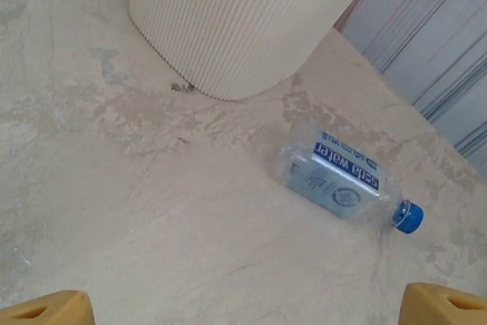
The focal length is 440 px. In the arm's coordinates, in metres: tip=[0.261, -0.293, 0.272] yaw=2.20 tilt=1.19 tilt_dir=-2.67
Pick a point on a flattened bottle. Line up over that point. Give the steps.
Flattened bottle: pixel (335, 178)
Going straight down, the gripper lands: below the picture
Offset right in the picture ~ 0.178 m
Offset up in the picture ~ 0.217 m
Picture right, in the arm's axes = (cos(yaw), sin(yaw)) = (cos(2.20), sin(2.20)) = (-0.589, 0.808)
Picture up, in the arm's axes = (-sin(yaw), cos(yaw)) = (-0.808, -0.589)
Move = offset right * picture right + offset up * picture up = 0.178 * (-0.589, 0.808) + 0.217 * (-0.808, -0.589) = (-0.280, 0.016) m
Goal = tip + move = (0.261, -0.293) + (-0.280, 0.016) = (-0.019, -0.277) m
Length of the move = sqrt((-0.280)**2 + 0.016**2) = 0.280 m
Lined up to begin with (within 0.02 m)? 0.280 >= 0.02, so no
